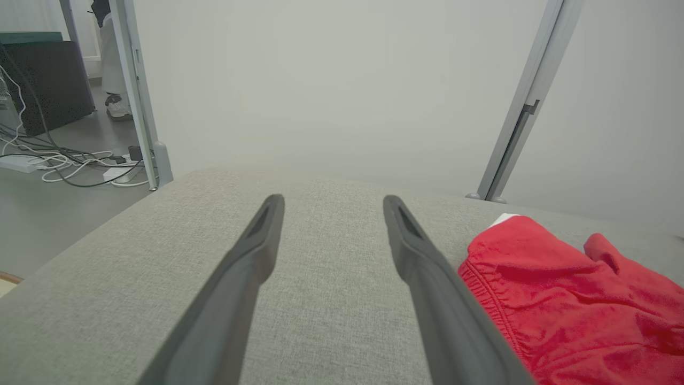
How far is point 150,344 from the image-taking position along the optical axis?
0.19 m

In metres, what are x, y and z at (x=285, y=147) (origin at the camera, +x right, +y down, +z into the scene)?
(-0.165, -0.114, 0.774)

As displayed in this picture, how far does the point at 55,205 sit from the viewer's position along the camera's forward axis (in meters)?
0.98

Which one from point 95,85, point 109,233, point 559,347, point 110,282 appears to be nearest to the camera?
point 559,347

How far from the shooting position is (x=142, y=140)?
3.153 feet

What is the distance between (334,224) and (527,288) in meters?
0.20

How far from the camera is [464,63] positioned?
595 mm

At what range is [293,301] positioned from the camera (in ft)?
0.74

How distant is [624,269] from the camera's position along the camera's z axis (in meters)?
0.24

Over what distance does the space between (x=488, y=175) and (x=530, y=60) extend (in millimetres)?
287

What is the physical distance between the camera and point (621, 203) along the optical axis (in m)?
0.68

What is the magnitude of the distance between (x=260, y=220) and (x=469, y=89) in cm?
66.6

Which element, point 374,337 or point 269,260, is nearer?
point 269,260

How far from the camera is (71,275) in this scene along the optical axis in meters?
0.23

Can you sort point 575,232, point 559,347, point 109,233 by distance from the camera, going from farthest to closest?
1. point 575,232
2. point 109,233
3. point 559,347

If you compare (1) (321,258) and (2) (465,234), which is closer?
(1) (321,258)

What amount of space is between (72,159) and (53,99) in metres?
0.53

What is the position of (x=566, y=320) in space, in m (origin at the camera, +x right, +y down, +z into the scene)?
(0.169, 0.102, 0.193)

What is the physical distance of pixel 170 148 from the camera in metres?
0.85

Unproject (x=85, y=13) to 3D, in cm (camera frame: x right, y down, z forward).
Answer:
(-215.2, -144.8, 206.2)

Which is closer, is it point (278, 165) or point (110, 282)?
point (110, 282)

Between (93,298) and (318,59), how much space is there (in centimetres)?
61.2

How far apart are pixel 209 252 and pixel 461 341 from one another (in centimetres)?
27.0
